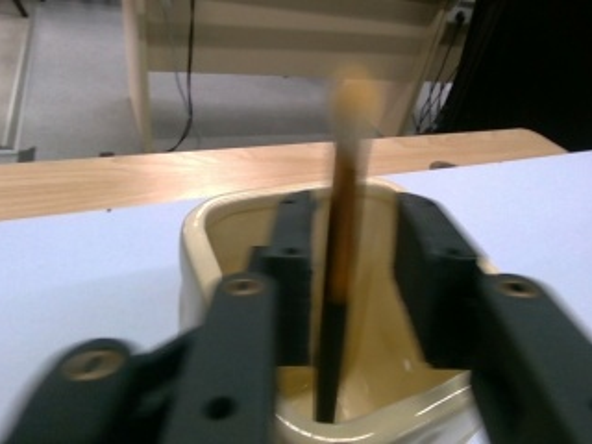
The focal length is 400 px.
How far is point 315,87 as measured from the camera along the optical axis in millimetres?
2441

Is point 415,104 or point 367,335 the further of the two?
point 415,104

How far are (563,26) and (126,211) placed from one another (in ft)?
4.083

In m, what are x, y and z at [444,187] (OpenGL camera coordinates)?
(0.144, 0.033, -0.380)

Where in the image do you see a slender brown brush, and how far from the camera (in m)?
(343, 230), 0.094 m

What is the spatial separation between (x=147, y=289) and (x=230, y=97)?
2055mm

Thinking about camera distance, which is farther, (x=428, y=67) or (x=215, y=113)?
(x=215, y=113)

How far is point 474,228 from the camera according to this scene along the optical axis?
335mm

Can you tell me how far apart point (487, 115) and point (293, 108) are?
3.620ft

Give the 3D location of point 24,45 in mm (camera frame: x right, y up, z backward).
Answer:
(-1501, 981, -2283)

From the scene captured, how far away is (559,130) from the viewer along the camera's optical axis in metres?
1.079

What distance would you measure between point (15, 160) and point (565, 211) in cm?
169.4

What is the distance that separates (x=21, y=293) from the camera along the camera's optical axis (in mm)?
220

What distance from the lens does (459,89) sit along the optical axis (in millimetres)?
1412

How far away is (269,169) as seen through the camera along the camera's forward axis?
0.391 metres

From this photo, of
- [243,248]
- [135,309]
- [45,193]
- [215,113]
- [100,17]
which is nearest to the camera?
[243,248]

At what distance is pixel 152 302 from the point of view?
22.7cm

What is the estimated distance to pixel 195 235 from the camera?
110 millimetres
